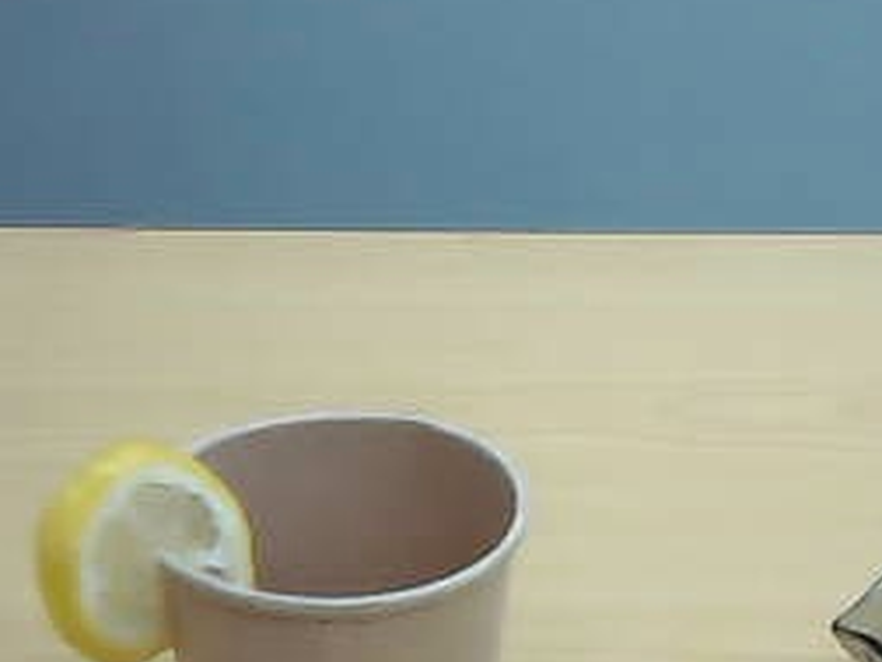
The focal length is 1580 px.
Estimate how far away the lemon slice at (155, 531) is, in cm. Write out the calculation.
True size ~ 4.0 cm
Opposite edges: (51, 622), (217, 477)
Size in pixels = sqrt((217 - 51)**2 + (622 - 477)**2) = 220 px
Distance = focal length * true size / size in pixels = 1580 * 4.0 / 220 = 28.7 cm
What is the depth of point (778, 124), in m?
1.78
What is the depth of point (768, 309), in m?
0.66
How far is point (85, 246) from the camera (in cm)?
69.1
